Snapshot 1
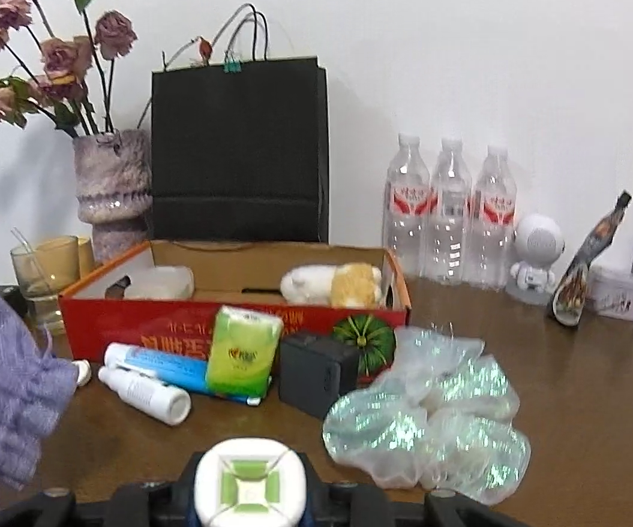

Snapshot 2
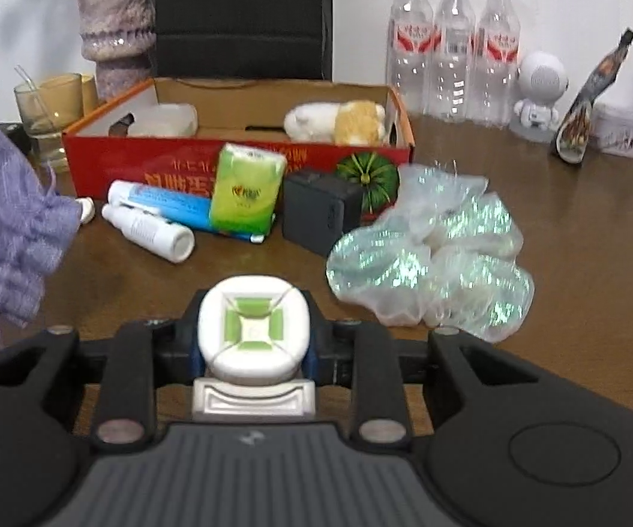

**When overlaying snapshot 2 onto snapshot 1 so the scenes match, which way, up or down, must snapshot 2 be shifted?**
Down

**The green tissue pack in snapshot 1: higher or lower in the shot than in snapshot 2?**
Lower

